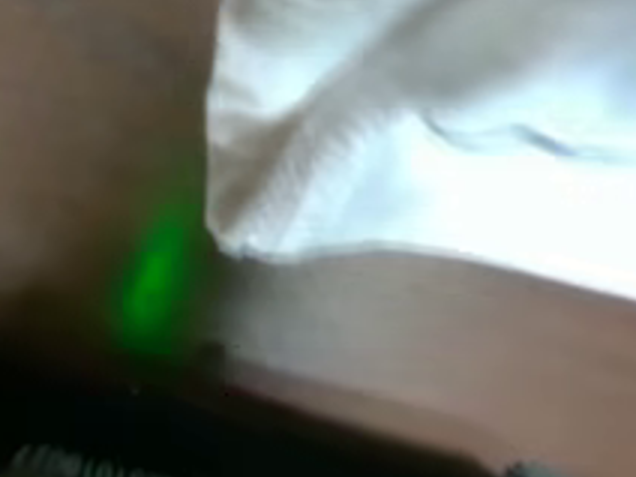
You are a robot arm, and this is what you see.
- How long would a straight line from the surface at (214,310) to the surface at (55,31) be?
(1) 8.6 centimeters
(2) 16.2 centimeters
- 1
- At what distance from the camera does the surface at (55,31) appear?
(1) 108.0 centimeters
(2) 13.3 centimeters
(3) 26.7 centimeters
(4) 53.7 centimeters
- 2
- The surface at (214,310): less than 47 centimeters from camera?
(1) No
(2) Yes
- 2
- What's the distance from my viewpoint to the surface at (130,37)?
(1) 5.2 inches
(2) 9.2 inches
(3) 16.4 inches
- 1
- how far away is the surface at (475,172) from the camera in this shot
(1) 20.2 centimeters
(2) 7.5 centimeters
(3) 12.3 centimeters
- 3
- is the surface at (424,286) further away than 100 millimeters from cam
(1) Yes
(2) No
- 1
